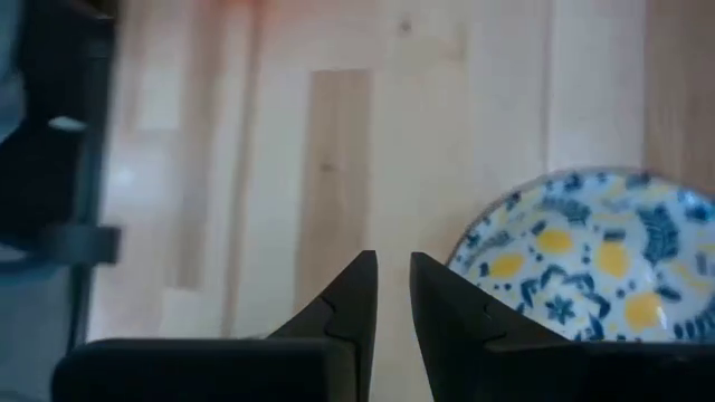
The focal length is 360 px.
Prompt: Need depth of the spot at (161, 355) from the camera.
Response: 3.6 centimeters

Prompt: The spot at (639, 164) further away than the spot at (126, 149)? (Y/N)
Response: N

Prompt: Please verify whether the lens is less than 28 centimeters from the spot at (339, 117). (Y/N)
Response: Y

Prompt: How far is the spot at (291, 303) from where the picture was taken?
Response: 20.5 centimeters

Prompt: Is the spot at (126, 173) nearer the camera than the spot at (421, 372), or is it the reverse?
Response: the spot at (421, 372)

Prompt: Distance between the spot at (126, 149) and the spot at (126, 173) please
Response: 1.6 centimeters

Prompt: In the actual world, the spot at (639, 164) is how far from the spot at (421, 372)?
Response: 14.8 centimeters

